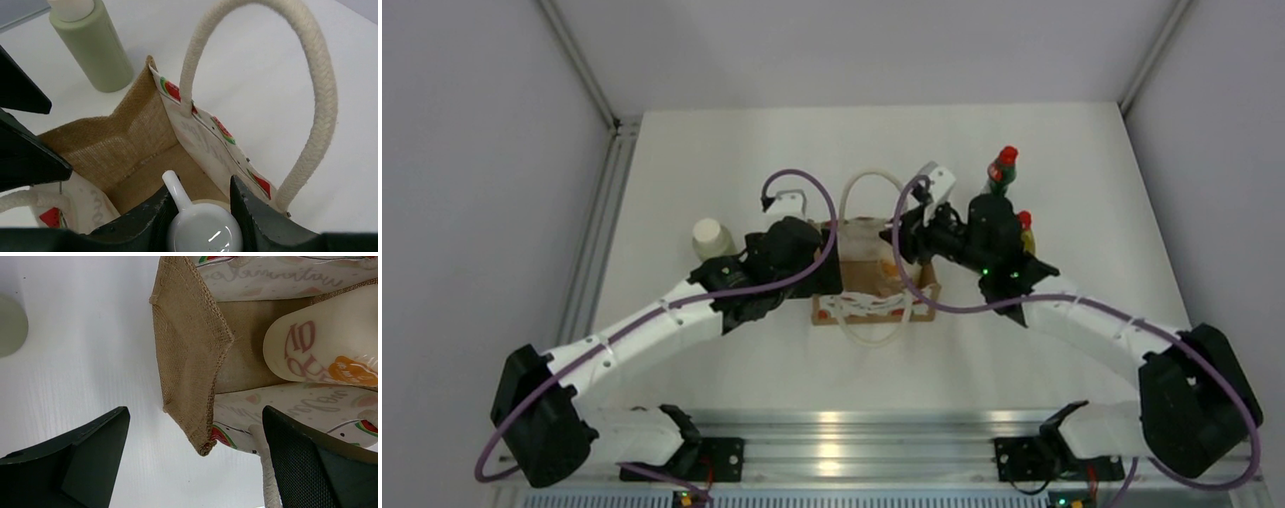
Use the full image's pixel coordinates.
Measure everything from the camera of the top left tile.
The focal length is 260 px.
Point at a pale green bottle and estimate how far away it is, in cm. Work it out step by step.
Location: (93, 40)
Endpoints: (65, 44), (112, 23)
Apparent size = √((112 - 65)² + (44 - 23)²) = 51 px
Real size ≈ 6.6 cm
Depth = focal length · real size / apparent size = 260 · 6.6 / 51 = 33.6 cm
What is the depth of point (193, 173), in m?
0.342
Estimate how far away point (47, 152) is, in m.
0.162
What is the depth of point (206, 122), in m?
0.220
